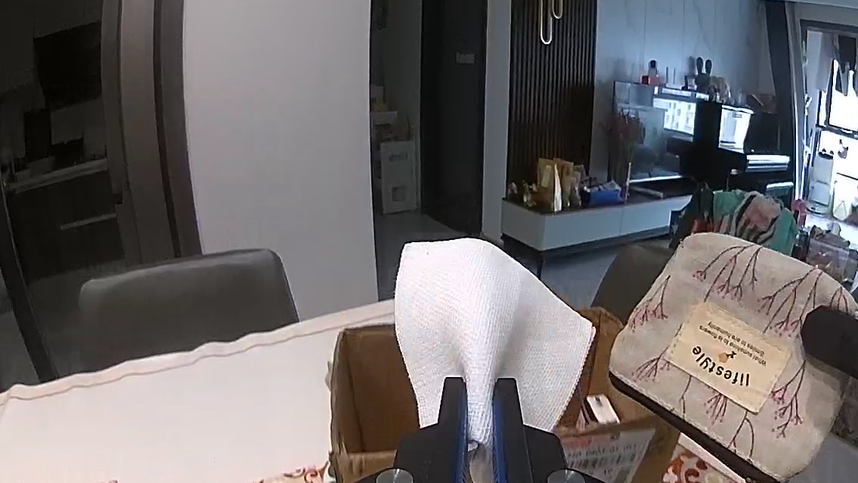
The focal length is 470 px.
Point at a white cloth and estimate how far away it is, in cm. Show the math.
Position in the image: (473, 318)
Edge pixels: (395, 290), (555, 422)
Size in the image = sqrt((555 - 395)**2 + (422 - 290)**2) = 207 px
Physical size ~ 6.7 cm
Distance from the camera = focal length * physical size / size in the image = 470 * 6.7 / 207 = 15.2 cm
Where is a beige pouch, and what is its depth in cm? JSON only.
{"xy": [712, 348], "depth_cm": 15.8}
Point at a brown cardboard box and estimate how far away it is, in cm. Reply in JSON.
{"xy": [372, 393], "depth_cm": 38.3}
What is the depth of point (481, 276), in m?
0.15
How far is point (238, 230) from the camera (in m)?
1.28
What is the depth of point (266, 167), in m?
1.27
